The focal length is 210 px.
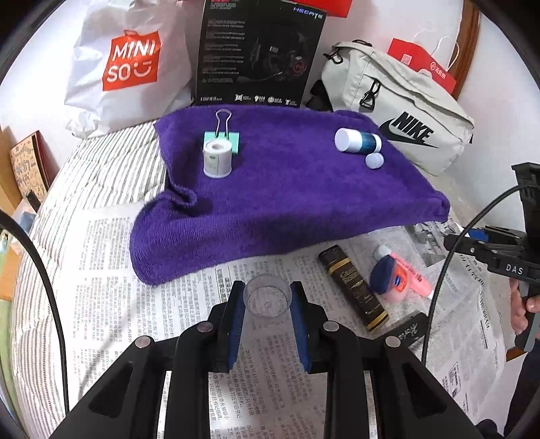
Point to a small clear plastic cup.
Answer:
[268, 298]

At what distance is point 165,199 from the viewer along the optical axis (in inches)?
5.12

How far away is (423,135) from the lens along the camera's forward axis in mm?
289

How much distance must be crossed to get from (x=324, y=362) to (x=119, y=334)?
13.1 centimetres

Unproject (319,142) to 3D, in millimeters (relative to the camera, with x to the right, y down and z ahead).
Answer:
(79, -138, 282)

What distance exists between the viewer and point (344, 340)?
2.57 inches

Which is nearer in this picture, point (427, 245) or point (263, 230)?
point (263, 230)

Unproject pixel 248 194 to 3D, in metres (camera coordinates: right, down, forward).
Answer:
(-0.018, -0.038, 0.193)

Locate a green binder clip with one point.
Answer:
(223, 134)

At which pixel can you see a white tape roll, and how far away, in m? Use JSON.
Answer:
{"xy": [216, 157], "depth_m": 0.181}

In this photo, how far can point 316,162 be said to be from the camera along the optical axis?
0.247m

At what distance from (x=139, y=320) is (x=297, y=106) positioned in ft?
1.424

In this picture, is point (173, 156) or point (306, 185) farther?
point (306, 185)

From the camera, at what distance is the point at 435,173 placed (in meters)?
0.345

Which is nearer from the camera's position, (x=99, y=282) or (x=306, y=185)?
(x=99, y=282)

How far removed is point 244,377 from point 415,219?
9.98 inches

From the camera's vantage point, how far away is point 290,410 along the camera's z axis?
9.5 centimetres

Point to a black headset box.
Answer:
[260,54]

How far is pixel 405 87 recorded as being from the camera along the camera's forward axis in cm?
25.8

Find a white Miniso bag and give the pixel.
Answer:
[128, 64]

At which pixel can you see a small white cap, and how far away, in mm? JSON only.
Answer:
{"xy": [374, 160], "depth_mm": 258}

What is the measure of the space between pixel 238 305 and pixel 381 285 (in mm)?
120

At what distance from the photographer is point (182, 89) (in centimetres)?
27.3
